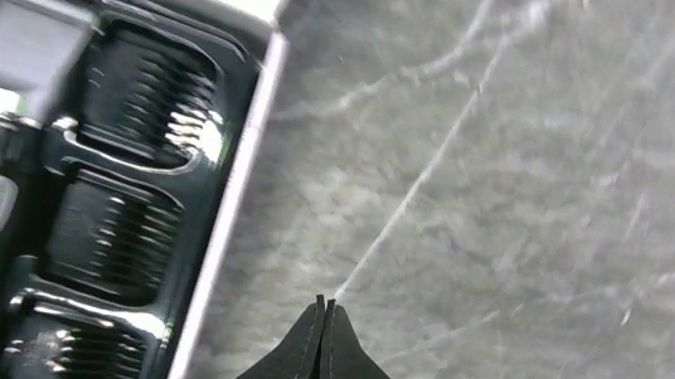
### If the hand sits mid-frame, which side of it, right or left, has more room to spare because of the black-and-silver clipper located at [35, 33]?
right

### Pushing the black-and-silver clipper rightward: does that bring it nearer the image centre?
yes

